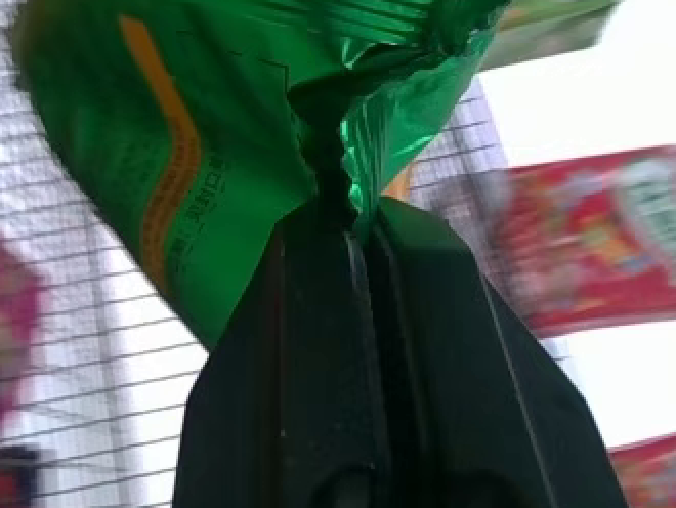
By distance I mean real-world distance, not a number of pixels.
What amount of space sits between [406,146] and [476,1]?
19mm

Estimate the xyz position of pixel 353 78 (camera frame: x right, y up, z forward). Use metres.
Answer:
(0.002, 0.018, 0.084)

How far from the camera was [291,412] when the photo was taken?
0.063 metres

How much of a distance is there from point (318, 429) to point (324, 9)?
50 mm

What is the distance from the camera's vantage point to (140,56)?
11.5cm

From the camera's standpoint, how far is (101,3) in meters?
0.118

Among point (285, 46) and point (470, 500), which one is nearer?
point (470, 500)

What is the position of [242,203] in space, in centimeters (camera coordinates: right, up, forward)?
(-1.4, 0.7, 11.7)

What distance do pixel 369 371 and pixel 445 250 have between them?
17mm

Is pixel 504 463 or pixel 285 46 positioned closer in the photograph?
pixel 504 463

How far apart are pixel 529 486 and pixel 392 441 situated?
13mm

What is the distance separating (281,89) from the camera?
0.319 feet

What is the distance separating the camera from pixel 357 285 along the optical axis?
7.5 cm

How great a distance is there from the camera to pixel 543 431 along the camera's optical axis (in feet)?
0.220

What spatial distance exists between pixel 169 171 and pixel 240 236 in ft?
0.052

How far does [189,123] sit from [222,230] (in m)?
0.017

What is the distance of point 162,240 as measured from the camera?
0.429 feet

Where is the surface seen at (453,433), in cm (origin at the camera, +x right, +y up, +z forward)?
(0.9, -1.4, 6.4)

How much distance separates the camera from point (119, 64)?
0.393 ft

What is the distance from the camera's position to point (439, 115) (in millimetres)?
95
